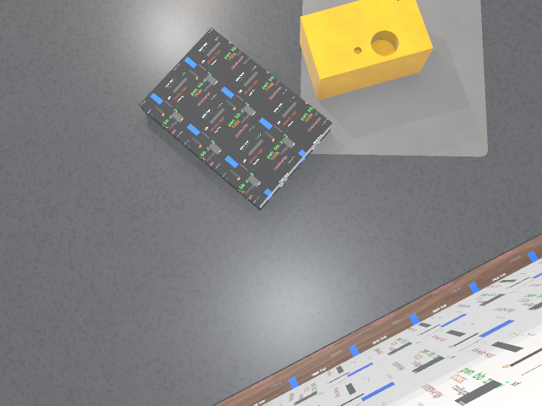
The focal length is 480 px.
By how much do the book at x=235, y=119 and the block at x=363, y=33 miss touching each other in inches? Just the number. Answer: 1.0
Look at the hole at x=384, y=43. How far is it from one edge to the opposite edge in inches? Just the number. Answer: 1.6
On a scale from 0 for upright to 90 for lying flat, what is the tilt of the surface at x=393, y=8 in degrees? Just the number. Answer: 90
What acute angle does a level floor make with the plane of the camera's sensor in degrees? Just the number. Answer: 11
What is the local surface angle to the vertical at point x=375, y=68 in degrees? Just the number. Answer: 0
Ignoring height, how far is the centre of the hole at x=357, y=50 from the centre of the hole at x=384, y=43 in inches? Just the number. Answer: 1.6
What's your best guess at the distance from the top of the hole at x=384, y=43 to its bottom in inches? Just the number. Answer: 1.0
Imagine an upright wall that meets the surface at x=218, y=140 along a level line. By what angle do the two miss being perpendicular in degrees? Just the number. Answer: 0
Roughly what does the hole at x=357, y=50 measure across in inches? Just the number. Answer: 0.4
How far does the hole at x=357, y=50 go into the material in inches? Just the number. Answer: 0.3
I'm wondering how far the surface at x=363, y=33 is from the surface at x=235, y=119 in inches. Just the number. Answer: 8.9
